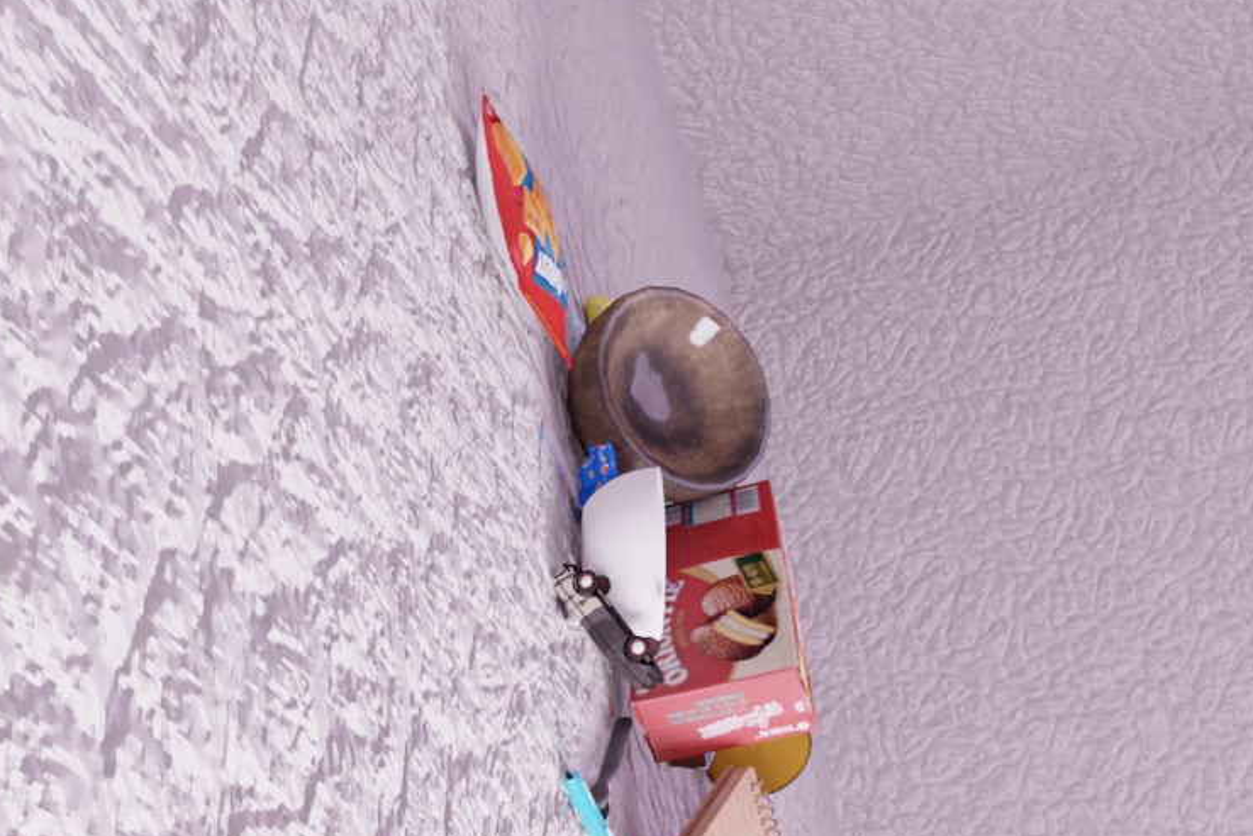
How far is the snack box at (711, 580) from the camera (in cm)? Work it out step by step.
Opposite edges: (722, 492), (722, 750)
Real size ≈ 18.3 cm
Size in the image = 750 − 492 = 258 px
Focal length ≈ 1560 px
Distance from the camera = focal length × real size / size in the image = 1560 × 18.3 / 258 = 110.7 cm
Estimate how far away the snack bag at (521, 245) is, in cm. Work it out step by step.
Opposite edges: (483, 96), (563, 362)
Real size ≈ 18.3 cm
Size in the image = √((563 − 483)² + (362 − 96)²) = 278 px
Distance from the camera = focal length × real size / size in the image = 1560 × 18.3 / 278 = 102.7 cm
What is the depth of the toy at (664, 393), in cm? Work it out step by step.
Opposite edges: (673, 287), (673, 500)
Real size ≈ 18.6 cm
Size in the image = 500 − 287 = 213 px
Distance from the camera = focal length × real size / size in the image = 1560 × 18.6 / 213 = 136.2 cm
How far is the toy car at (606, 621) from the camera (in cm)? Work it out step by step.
Opposite edges: (561, 566), (658, 685)
Real size ≈ 9.4 cm
Size in the image = √((658 − 561)² + (685 − 566)²) = 154 px
Distance from the camera = focal length × real size / size in the image = 1560 × 9.4 / 154 = 95.2 cm
